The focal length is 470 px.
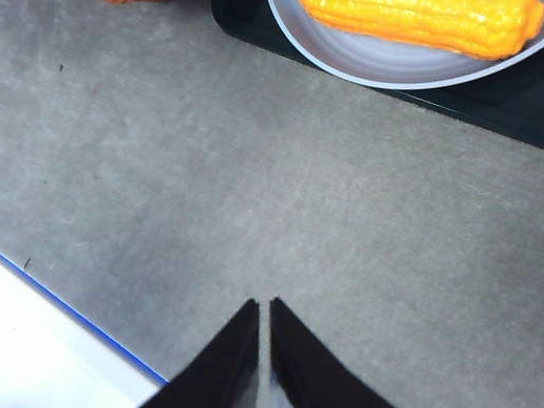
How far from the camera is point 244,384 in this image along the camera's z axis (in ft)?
0.293

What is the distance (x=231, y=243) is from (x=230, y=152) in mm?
63

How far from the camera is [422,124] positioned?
283mm

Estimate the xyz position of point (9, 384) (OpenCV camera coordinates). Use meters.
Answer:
(-0.190, 0.131, 0.341)

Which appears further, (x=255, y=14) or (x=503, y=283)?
(x=255, y=14)

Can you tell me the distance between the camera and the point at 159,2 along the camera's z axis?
366 millimetres

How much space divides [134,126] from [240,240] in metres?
0.125

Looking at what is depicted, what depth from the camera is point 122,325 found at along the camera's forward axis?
0.323 metres

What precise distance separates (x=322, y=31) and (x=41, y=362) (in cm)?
29.8

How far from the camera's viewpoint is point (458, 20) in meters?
0.241

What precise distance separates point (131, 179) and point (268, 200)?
0.109 meters

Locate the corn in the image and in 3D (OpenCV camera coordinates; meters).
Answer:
(422, 2), at (0.078, -0.104, 0.247)

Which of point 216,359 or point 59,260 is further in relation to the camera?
point 59,260

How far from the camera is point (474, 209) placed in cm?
26.5

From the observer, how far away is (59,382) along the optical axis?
328 mm

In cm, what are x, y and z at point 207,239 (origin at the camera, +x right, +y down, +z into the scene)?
(-4.3, 2.4, 31.4)

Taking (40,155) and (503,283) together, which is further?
(40,155)

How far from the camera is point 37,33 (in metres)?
0.404
